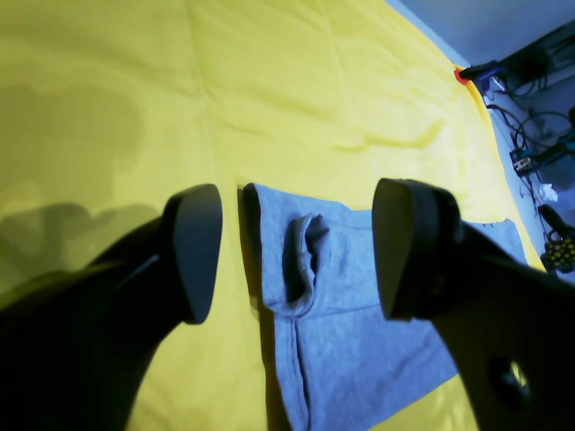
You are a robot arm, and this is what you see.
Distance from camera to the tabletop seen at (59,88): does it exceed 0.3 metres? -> no
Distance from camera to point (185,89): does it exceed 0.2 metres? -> yes
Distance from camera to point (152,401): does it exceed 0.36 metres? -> no
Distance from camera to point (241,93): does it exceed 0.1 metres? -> yes
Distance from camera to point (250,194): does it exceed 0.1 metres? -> yes
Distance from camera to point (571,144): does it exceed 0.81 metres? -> yes
